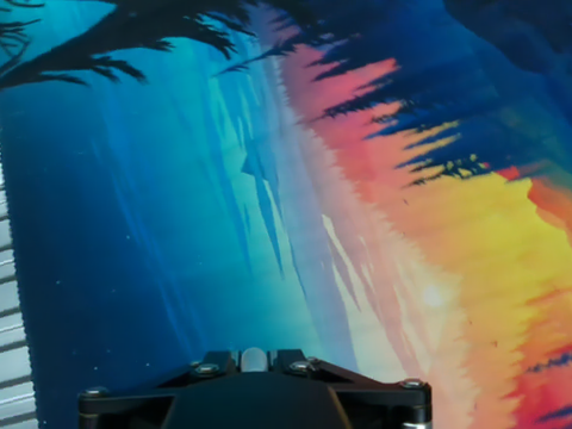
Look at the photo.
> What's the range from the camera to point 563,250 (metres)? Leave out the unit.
0.546
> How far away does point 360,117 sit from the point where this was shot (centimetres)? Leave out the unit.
62.2
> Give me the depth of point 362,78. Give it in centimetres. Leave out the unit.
63.7
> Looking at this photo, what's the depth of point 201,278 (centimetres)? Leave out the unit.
59.1
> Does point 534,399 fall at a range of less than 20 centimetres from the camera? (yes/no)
no
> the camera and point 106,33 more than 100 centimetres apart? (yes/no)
no
